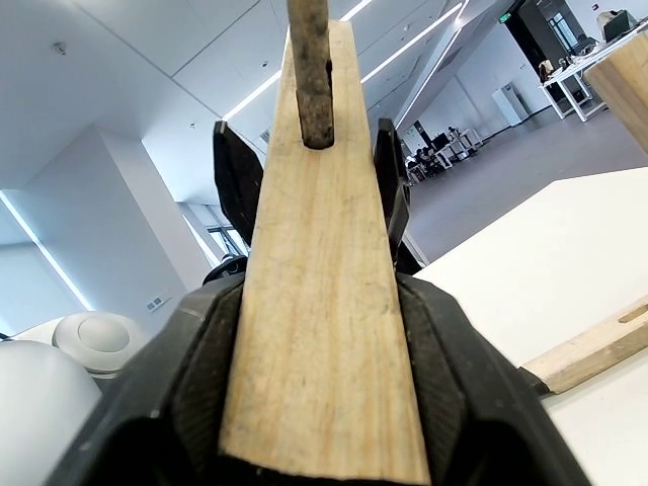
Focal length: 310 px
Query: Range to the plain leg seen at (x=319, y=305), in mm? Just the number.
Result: 77
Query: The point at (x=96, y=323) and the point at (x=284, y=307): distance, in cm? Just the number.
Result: 26.2
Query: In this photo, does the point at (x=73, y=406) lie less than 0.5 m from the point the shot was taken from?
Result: yes
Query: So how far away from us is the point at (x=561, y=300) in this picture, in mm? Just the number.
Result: 378
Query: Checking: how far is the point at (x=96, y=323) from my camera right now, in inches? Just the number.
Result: 10.3
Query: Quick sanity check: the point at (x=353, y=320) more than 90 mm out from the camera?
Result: no
